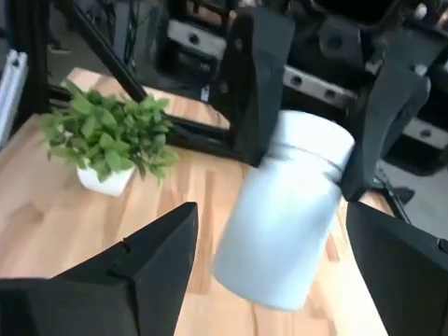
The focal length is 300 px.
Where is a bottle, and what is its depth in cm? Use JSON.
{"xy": [273, 242], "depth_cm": 10.9}
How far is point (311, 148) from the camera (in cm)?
10.9
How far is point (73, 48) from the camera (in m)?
2.190
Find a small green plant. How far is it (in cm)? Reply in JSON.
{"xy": [105, 133], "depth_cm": 32.2}
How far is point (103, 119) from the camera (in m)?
0.331
